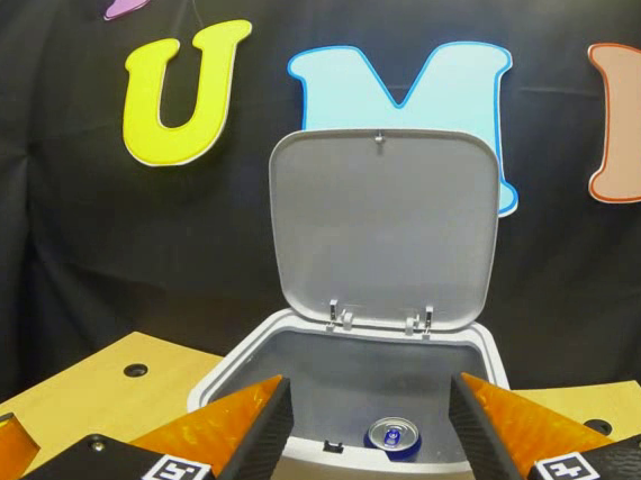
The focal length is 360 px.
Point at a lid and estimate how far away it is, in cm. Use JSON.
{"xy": [384, 191], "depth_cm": 28.6}
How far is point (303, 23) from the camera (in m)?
0.487
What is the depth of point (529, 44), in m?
0.432
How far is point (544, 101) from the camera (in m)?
0.446
